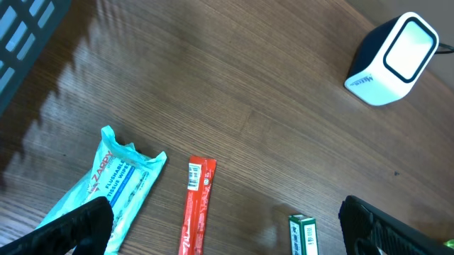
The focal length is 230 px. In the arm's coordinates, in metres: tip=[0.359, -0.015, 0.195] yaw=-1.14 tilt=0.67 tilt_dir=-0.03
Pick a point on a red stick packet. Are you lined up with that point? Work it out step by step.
Red stick packet: at (202, 166)
Spot straight below the gripper: (171, 174)
Error right in the image: about 0.037 m
Error up in the image: about 0.012 m
Image right, in the arm's axes = (cos(yaw), sin(yaw)) = (cos(-1.14), sin(-1.14)) = (0.418, -0.909)
Image up, in the arm's axes = (-sin(yaw), cos(yaw)) = (0.909, 0.418)
Move = error right * image right + error up * image up = 0.037 * (0.418, -0.909) + 0.012 * (0.909, 0.418) = (0.026, -0.029) m
New position = tip + move = (0.359, -0.015) + (0.026, -0.029) = (0.385, -0.044) m
Distance to move = sqrt(0.026^2 + (-0.029)^2) = 0.039 m
Lined up (within 0.02 m)? 0.039 >= 0.02, so no
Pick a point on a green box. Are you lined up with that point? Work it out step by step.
Green box: at (303, 227)
Spot straight below the gripper: (171, 174)
Error right in the image: about 0.172 m
Error up in the image: about -0.069 m
Image right, in the arm's axes = (cos(yaw), sin(yaw)) = (cos(-1.14), sin(-1.14)) = (0.418, -0.909)
Image up, in the arm's axes = (-sin(yaw), cos(yaw)) = (0.909, 0.418)
Move = error right * image right + error up * image up = 0.172 * (0.418, -0.909) + (-0.069) * (0.909, 0.418) = (0.009, -0.185) m
New position = tip + move = (0.359, -0.015) + (0.009, -0.185) = (0.368, -0.200) m
Distance to move = sqrt(0.009^2 + (-0.185)^2) = 0.185 m
Lined up (within 0.02 m)? 0.185 >= 0.02, so no
